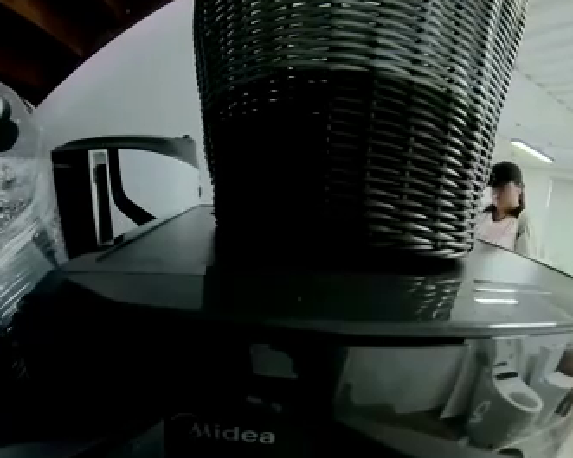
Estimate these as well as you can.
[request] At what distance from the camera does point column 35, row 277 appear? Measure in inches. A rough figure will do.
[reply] approximately 13 in
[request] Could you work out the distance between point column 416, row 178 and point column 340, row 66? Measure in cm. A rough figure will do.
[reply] approximately 10 cm
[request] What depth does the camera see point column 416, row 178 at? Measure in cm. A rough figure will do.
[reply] approximately 20 cm
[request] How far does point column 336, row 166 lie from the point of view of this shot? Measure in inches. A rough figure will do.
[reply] approximately 8 in
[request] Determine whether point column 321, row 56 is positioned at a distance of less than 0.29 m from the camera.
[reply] yes
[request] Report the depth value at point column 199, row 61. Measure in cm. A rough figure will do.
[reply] approximately 28 cm
